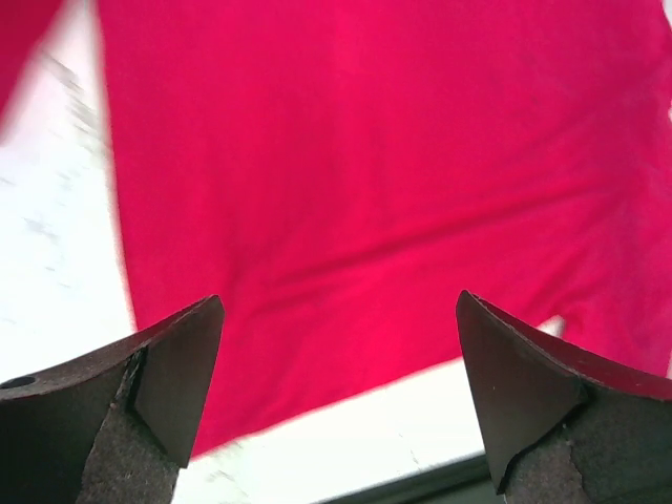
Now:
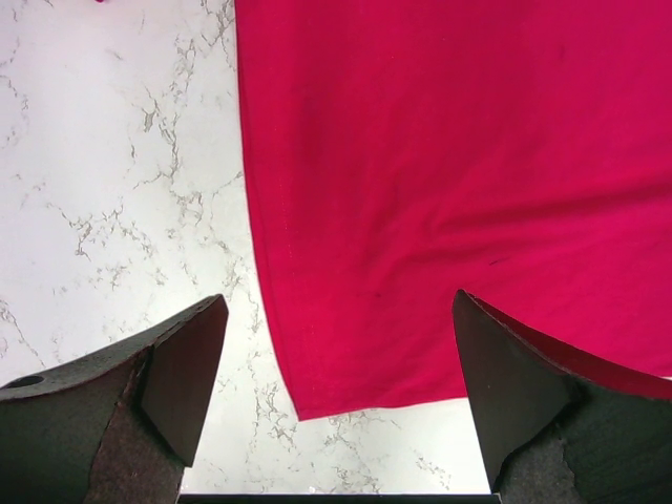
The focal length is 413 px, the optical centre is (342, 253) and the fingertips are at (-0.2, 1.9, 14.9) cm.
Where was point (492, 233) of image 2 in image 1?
[309, 285]
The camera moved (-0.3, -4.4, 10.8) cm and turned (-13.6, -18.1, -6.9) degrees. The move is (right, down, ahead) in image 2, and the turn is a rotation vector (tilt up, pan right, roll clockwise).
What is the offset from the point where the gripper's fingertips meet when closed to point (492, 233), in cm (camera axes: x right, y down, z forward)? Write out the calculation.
In image 1: (309, 285)
Lens distortion: small
With the camera's turn undone = (309, 285) rotated by (13.6, 18.1, 6.9) degrees = (444, 189)
Parallax in x = 444 − 492 = -48 px
Pixels from centre = 444 − 342 = 102 px
Depth = (focal length × move right − pixels from centre × move ahead) / parallax = (413 × (-0.3) − 102 × 10.8) / (-48) = (-123.9 − 1101.6) / (-48) = -1225.5 / (-48) = 25.5 cm
Right of the camera = (x − centre x) × depth / focal length = (492 − 342) × 25.5 / 413 = 9.3 cm
Down from the camera = (y − centre y) × depth / focal length = (233 − 253) × 25.5 / 413 = -1.2 cm
Offset = (right, down, depth) − fingertips = (9.3, -1.2, 25.5) − (-0.2, 1.9, 14.9) = (9.5, -3.1, 10.6) cm
If I closed now, would that point be between the fingertips? no
